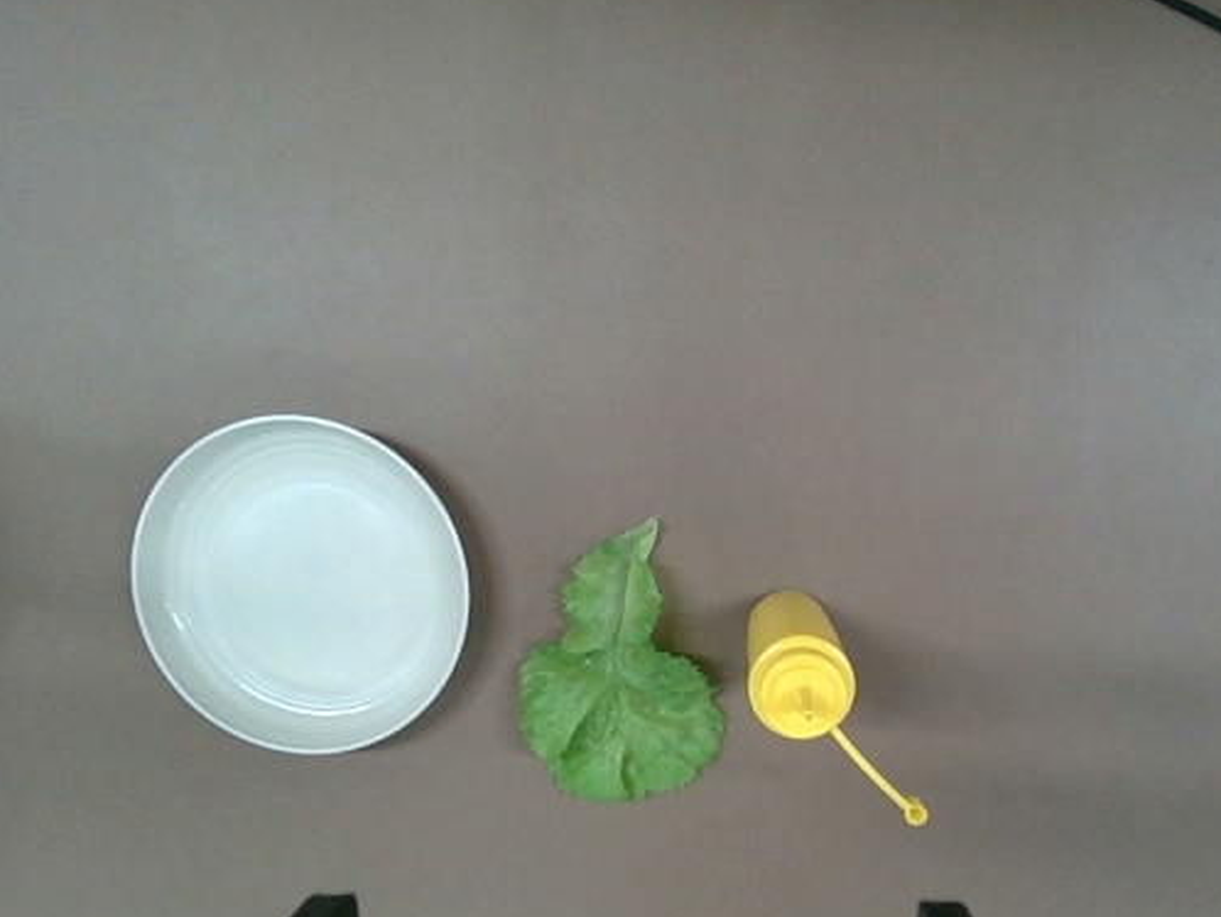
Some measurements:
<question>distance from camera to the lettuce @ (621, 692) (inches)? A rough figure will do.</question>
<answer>approximately 22 inches</answer>
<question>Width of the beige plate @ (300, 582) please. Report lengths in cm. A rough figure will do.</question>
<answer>approximately 20 centimeters</answer>
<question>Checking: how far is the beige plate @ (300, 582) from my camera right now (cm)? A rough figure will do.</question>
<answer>approximately 56 centimeters</answer>
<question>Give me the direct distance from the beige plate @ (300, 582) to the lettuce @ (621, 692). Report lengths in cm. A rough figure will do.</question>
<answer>approximately 20 centimeters</answer>
